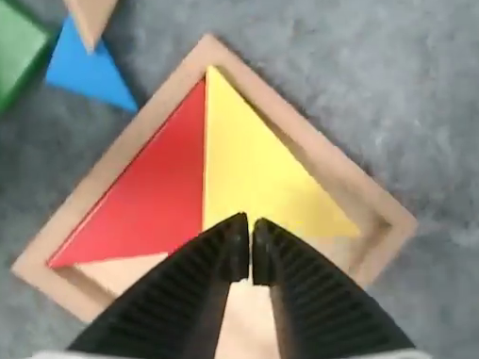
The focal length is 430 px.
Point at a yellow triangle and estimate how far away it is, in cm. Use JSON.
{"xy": [253, 175], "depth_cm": 18.5}
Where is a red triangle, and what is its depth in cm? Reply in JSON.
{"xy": [148, 213], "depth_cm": 18.6}
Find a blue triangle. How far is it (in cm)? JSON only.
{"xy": [81, 72], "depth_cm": 17.2}
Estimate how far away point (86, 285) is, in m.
0.181
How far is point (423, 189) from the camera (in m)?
0.201
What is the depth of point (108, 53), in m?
0.175
